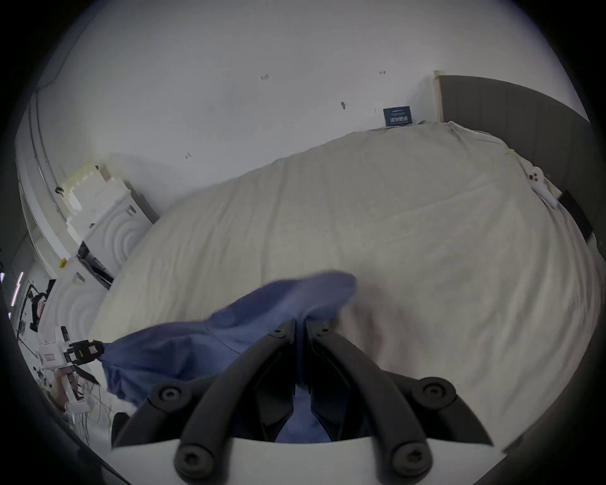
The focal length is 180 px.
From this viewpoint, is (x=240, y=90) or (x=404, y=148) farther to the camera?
(x=240, y=90)

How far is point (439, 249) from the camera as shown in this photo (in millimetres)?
238

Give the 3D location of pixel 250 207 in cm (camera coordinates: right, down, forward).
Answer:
(-16.6, -11.0, 54.5)

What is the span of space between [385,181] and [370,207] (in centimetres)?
11.7

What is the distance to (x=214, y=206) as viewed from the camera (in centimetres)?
69.1

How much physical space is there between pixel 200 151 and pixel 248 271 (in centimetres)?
100.0

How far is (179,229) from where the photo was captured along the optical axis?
666 mm

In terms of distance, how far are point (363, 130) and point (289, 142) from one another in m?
0.428

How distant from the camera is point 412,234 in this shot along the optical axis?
27.8 cm

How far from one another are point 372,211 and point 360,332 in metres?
0.244

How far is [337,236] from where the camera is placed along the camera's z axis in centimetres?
33.8

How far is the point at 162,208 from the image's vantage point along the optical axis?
1.177 metres

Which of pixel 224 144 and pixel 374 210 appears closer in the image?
pixel 374 210

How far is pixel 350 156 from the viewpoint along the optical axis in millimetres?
597

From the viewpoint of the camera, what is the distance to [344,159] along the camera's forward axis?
0.588 m

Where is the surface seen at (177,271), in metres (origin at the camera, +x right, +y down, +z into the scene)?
(-0.368, 0.084, 0.440)
